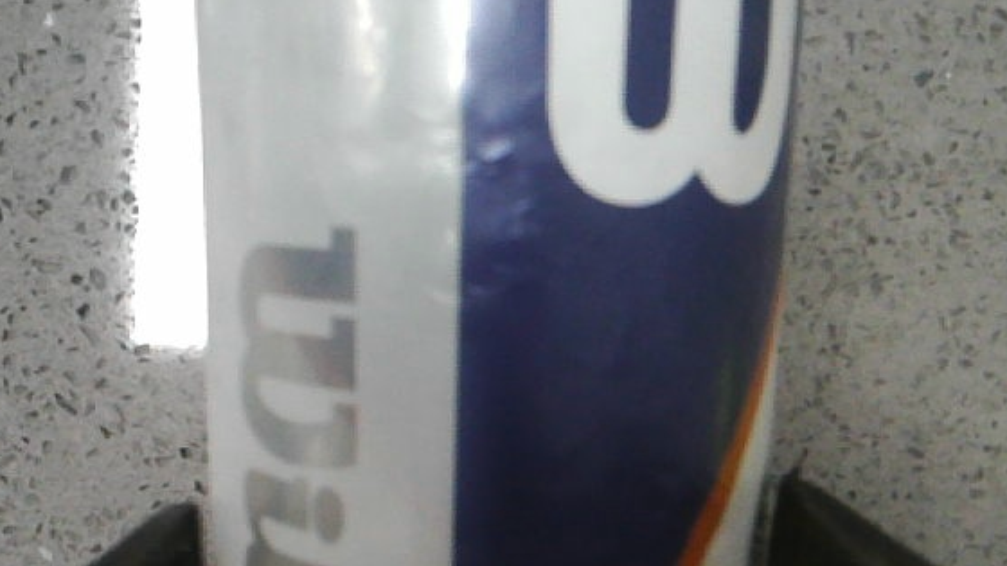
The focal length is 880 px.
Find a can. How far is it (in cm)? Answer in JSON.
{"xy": [499, 123], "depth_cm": 8.7}
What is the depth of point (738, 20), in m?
0.093
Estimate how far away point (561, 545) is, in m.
0.088
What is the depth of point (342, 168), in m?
0.089
